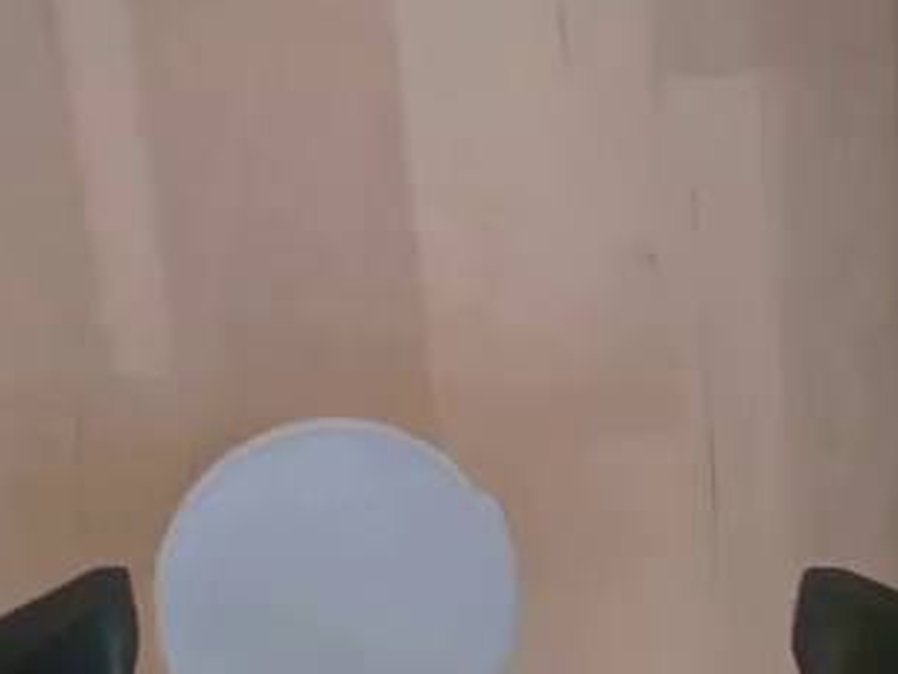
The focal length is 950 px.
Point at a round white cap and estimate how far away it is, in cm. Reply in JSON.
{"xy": [339, 593], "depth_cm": 10.7}
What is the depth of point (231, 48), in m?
0.164
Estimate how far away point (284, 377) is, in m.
0.170
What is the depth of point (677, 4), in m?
0.166
